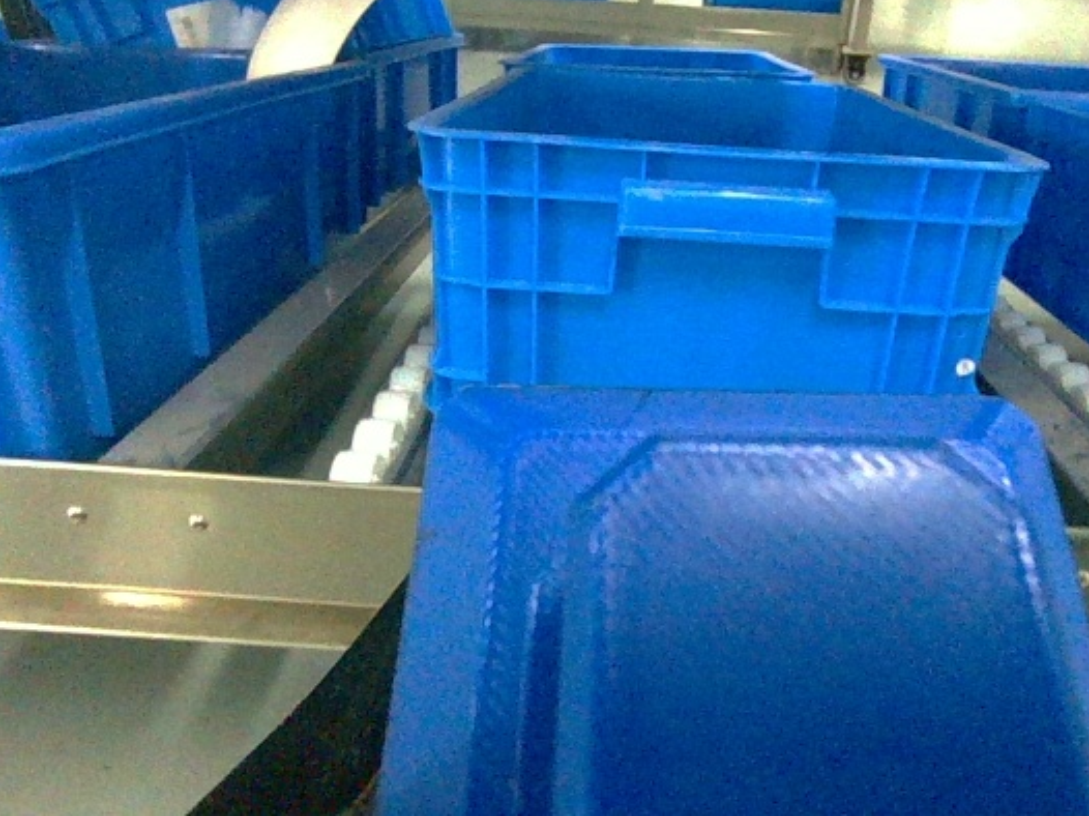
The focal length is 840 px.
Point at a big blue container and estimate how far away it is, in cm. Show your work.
Pixel: (644, 230)
Opposite edges: (433, 229), (1015, 232)
Apparent size = √((1015 - 433)² + (232 - 229)²) = 582 px
True size ≈ 29.0 cm
Depth = focal length × true size / apparent size = 840 × 29.0 / 582 = 41.9 cm
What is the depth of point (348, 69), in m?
0.697
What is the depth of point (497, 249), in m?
0.420
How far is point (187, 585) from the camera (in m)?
0.401
